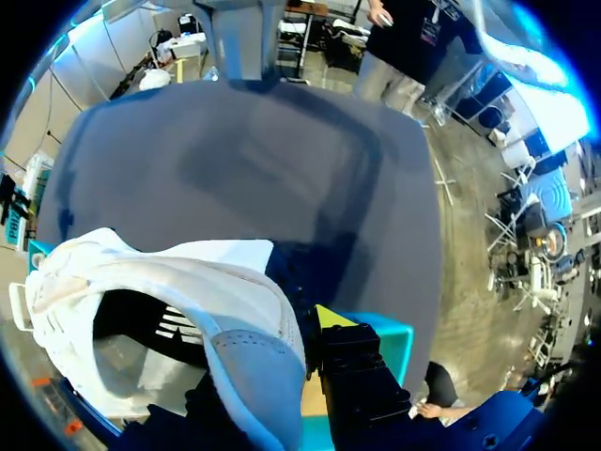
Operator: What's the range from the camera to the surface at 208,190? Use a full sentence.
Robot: The distance from the camera to the surface at 208,190 comes out to 16.3 in.
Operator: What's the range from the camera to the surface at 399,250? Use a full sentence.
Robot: The distance from the camera to the surface at 399,250 comes out to 17.9 in.
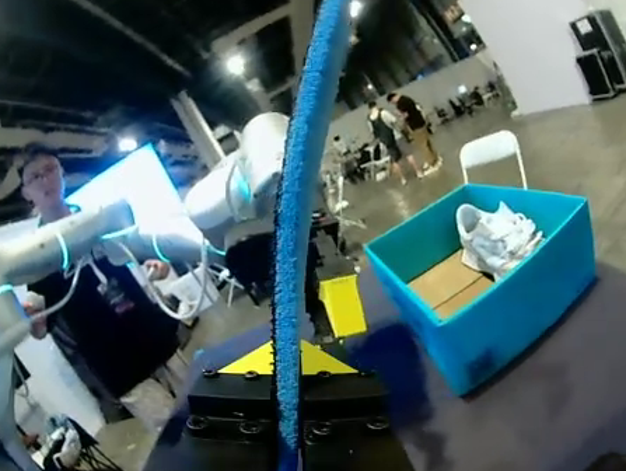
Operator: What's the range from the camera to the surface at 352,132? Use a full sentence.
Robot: The distance from the camera to the surface at 352,132 comes out to 264.9 in.
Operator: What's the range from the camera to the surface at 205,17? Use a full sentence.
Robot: The distance from the camera to the surface at 205,17 comes out to 165.0 in.
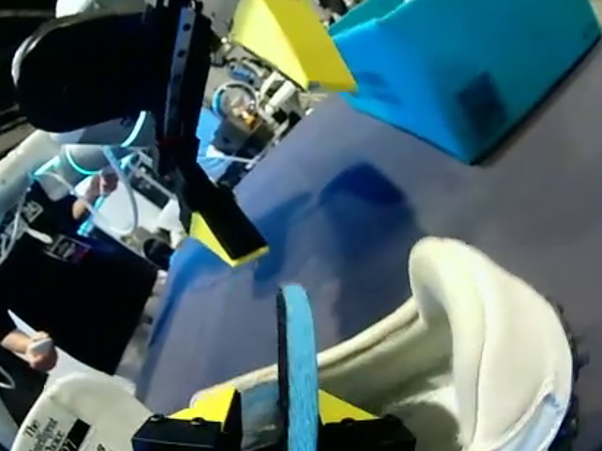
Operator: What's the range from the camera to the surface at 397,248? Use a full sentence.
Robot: The distance from the camera to the surface at 397,248 comes out to 9.7 in.
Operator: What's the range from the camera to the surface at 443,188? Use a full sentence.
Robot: The distance from the camera to the surface at 443,188 comes out to 9.8 in.
